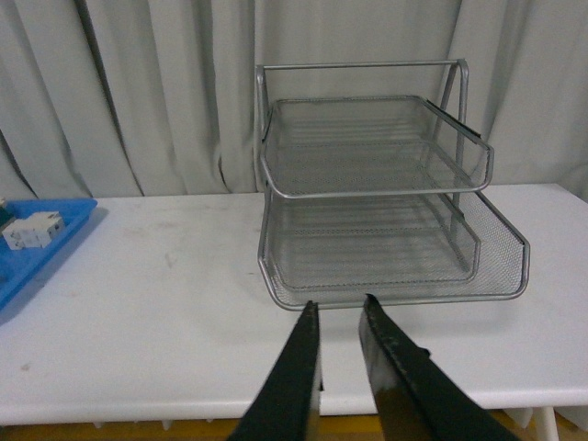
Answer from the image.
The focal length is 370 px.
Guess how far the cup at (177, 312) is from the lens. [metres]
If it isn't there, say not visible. not visible
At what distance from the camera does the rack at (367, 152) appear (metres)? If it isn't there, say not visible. 0.706 metres
